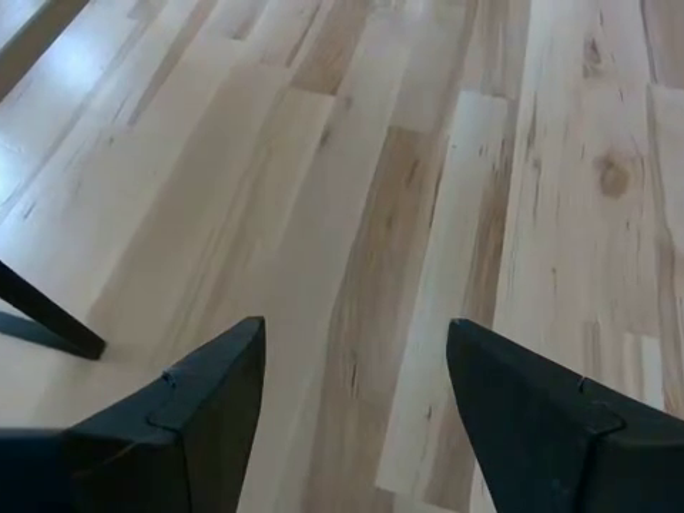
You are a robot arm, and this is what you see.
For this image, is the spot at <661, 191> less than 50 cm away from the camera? yes
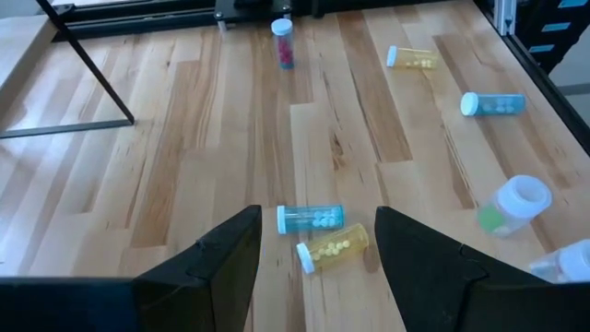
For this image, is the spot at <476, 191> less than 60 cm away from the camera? yes
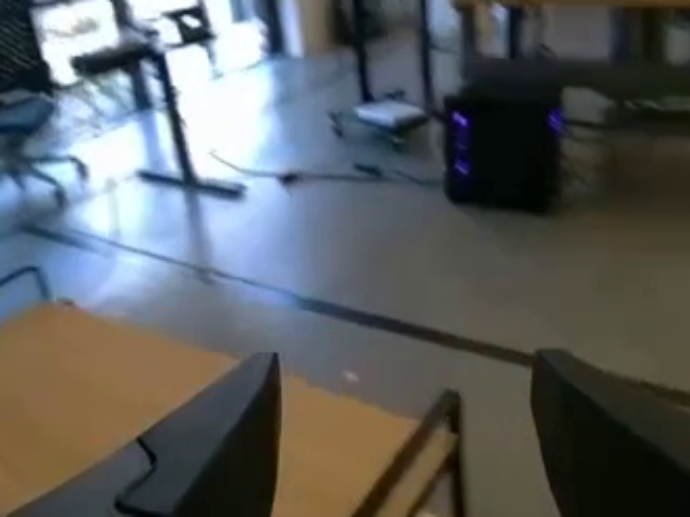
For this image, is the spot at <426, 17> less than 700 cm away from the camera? yes
